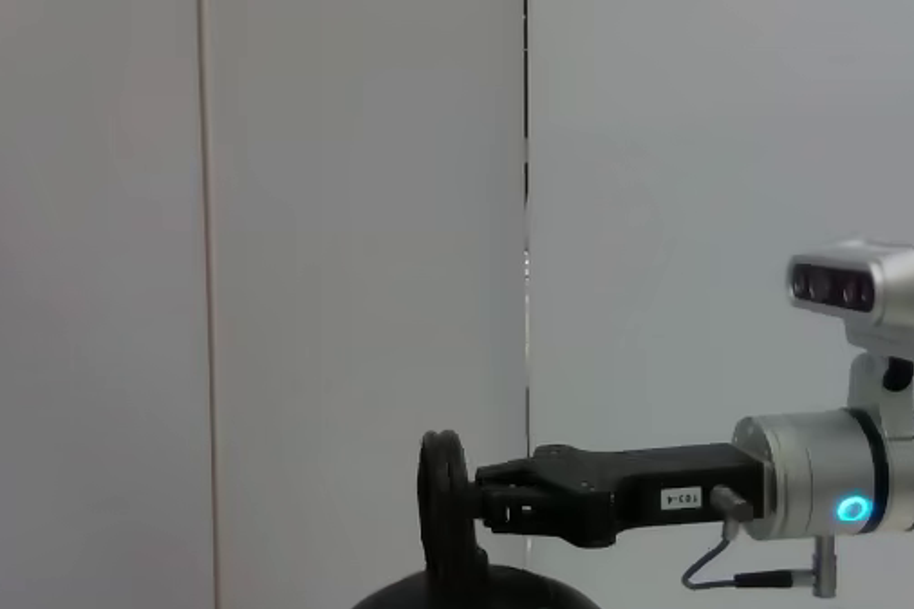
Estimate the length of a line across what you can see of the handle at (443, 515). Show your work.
True span: about 2.4 cm
Edge pixels: (419, 520), (476, 509)
Span in pixels = sqrt((476 - 419)^2 + (520 - 509)^2) = 58 px
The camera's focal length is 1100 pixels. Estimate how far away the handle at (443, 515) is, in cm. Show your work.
Distance = focal length * true span / span in pixels = 1100 * 2.4 / 58 = 45.5 cm
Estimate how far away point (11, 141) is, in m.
0.548
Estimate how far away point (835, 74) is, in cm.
80.7
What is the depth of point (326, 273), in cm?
74.5
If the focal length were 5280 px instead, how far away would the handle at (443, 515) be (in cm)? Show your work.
Distance = focal length * true span / span in pixels = 5280 * 2.4 / 58 = 218.5 cm
